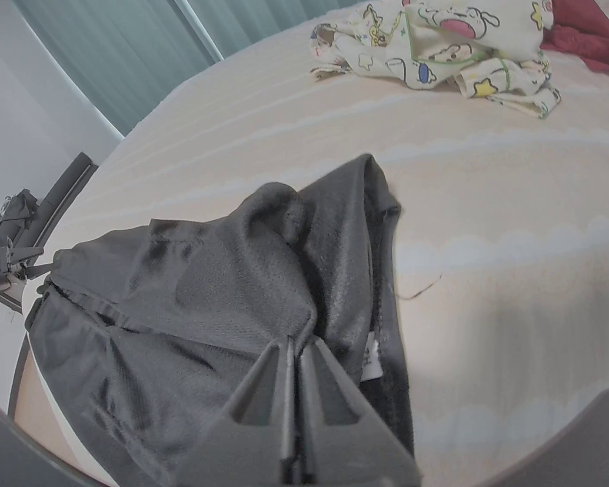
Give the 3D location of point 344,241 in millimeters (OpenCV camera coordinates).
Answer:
(19, -1, 108)

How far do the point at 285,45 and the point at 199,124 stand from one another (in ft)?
1.367

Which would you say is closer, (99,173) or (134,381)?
(134,381)

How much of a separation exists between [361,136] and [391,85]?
0.293ft

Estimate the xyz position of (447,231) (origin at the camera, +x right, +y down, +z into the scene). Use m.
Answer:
(0.075, -0.005, 0.108)

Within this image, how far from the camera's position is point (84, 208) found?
48.0cm

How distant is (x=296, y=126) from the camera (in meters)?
0.214

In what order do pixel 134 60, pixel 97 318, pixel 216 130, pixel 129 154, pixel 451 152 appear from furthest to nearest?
pixel 134 60, pixel 129 154, pixel 216 130, pixel 97 318, pixel 451 152

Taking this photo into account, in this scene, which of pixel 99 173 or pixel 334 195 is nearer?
pixel 334 195

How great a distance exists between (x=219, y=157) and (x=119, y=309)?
193mm

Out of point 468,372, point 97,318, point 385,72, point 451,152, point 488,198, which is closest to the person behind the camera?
point 468,372

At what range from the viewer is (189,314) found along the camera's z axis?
0.375 feet

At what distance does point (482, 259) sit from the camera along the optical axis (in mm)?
94

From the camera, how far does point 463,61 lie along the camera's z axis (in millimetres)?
125

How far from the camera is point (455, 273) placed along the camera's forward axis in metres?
0.097

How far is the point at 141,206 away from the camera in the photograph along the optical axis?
27.3 centimetres

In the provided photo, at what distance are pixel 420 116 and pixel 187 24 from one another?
1750 millimetres

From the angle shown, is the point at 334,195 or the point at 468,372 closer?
the point at 468,372

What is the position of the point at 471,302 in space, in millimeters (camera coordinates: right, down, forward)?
(75, 28, 88)

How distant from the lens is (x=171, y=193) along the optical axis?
24.9 centimetres

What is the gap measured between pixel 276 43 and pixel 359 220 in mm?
861

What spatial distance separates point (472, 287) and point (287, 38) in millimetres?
903

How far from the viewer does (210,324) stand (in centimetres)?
10.8
